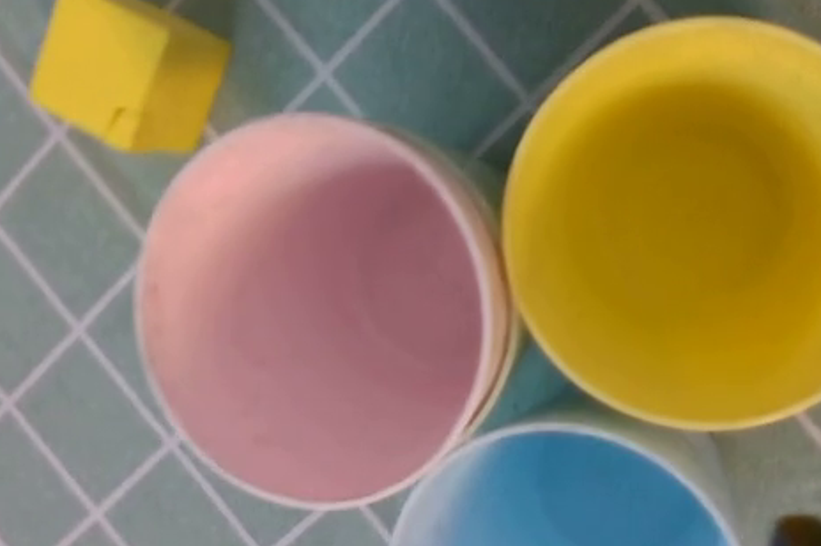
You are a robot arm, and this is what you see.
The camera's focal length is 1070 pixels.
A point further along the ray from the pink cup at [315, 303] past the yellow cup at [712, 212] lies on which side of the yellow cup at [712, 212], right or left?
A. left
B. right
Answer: B.
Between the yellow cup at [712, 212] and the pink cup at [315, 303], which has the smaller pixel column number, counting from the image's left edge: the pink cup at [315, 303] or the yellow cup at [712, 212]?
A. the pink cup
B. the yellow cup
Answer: A.
